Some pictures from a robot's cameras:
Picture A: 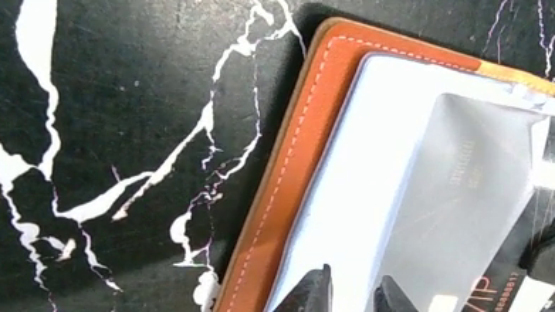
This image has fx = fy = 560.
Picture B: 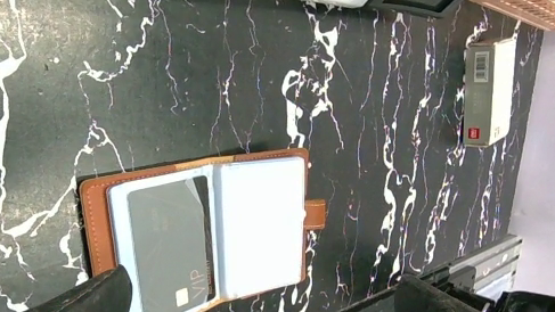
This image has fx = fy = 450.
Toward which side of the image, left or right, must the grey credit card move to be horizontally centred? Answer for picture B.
right
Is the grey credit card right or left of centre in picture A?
right
